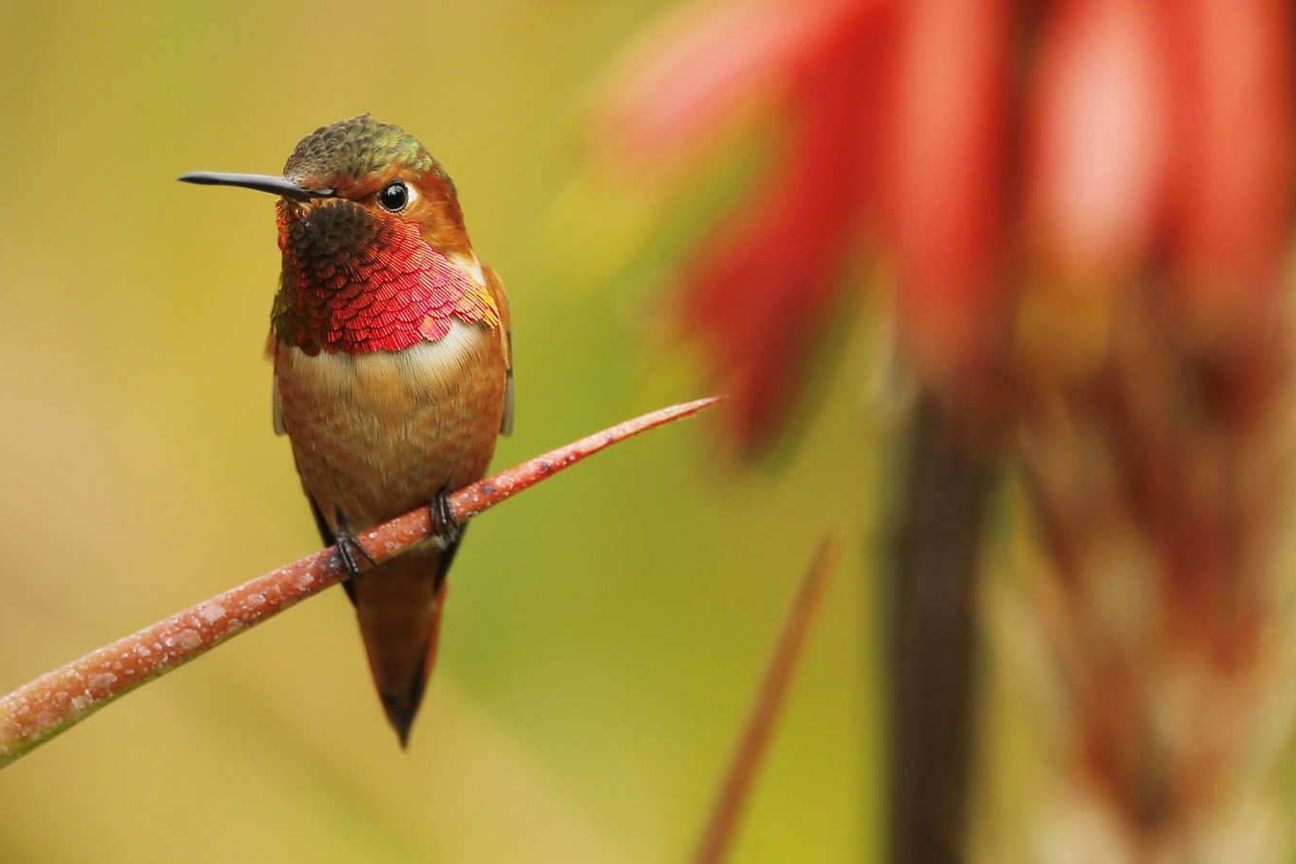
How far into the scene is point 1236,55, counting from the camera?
Its depth is about 33.4 cm.
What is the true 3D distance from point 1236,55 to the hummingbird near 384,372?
About 13.6 cm, straight-line.
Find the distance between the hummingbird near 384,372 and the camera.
It's 28.0 cm away.
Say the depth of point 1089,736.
34.6 cm.
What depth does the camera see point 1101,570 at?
The depth is 33.9 cm.
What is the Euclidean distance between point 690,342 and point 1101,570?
approx 8.8 cm
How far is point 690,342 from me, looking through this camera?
Maybe 39.4 cm.
